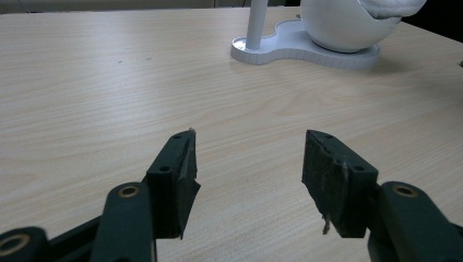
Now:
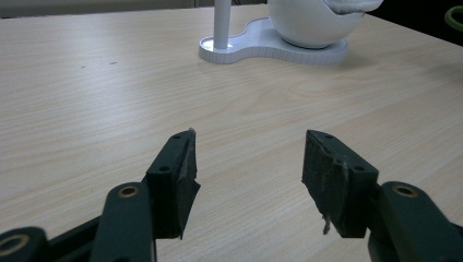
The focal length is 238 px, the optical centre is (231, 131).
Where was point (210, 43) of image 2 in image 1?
[242, 43]
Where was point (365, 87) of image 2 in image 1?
[399, 94]
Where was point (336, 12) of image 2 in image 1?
[374, 16]
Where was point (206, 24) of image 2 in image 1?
[236, 24]
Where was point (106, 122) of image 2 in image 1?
[146, 117]
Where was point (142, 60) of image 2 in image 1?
[176, 57]
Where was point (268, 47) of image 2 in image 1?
[299, 49]
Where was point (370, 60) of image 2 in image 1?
[403, 67]
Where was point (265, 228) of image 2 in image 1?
[309, 230]
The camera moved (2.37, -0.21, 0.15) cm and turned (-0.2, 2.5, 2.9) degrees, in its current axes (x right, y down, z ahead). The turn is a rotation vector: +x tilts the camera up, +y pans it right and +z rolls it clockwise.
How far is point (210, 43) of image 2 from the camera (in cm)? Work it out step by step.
In image 1: (242, 43)
Lens distortion: small
Without the rotation = (242, 43) rotated by (0.2, -2.5, -2.9) degrees = (227, 42)
Parallax in x = 227 − 210 = 17 px
Pixels from centre = 227 − 231 = -4 px
Depth = (focal length × move right − pixels from centre × move ahead) / parallax = (238 × 2.37 − (-4) × 0.15) / 17 = (564.06 − (-0.6)) / 17 = 564.66 / 17 = 33.2 cm
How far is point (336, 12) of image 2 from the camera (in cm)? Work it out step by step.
In image 1: (374, 16)
Lens distortion: small
Without the rotation = (374, 16) rotated by (0.2, -2.5, -2.9) degrees = (355, 11)
Parallax in x = 355 − 336 = 19 px
Pixels from centre = 355 − 231 = 124 px
Depth = (focal length × move right − pixels from centre × move ahead) / parallax = (238 × 2.37 − 124 × 0.15) / 19 = (564.06 − 18.6) / 19 = 545.46 / 19 = 28.7 cm
